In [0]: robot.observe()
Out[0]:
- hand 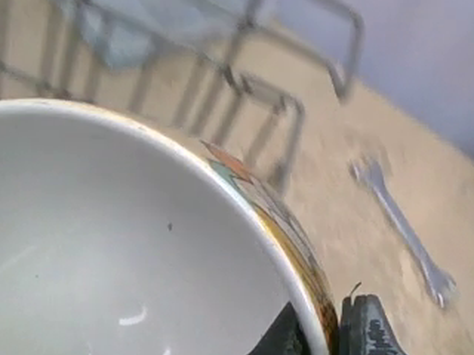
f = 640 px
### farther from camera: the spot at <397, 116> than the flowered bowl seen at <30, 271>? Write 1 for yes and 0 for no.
1

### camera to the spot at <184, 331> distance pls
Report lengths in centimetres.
17.4 cm

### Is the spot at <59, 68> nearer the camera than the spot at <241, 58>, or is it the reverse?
The spot at <59, 68>

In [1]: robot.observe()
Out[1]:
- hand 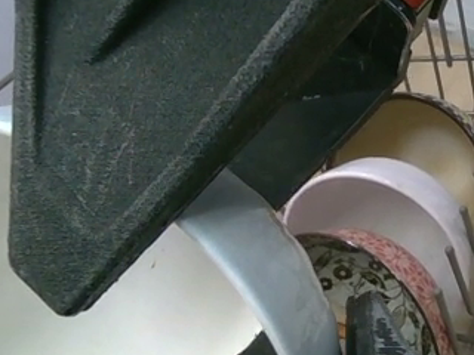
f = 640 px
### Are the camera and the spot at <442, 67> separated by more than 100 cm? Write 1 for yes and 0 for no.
0

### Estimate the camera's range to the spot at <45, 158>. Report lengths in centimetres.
9.7 cm

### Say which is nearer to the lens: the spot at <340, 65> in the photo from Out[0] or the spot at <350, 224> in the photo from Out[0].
The spot at <350, 224> in the photo from Out[0]

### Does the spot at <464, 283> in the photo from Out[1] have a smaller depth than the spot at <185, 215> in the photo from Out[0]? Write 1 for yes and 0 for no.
0

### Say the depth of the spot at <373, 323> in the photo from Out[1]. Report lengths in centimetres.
11.8 cm

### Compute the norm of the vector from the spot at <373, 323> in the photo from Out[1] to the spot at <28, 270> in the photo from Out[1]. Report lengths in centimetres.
6.0 cm

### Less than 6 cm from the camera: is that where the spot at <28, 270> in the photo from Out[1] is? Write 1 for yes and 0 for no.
0

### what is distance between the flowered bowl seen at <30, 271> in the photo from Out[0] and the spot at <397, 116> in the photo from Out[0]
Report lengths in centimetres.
59.8 cm

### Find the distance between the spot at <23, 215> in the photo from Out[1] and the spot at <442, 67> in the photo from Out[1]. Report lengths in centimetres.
58.8 cm

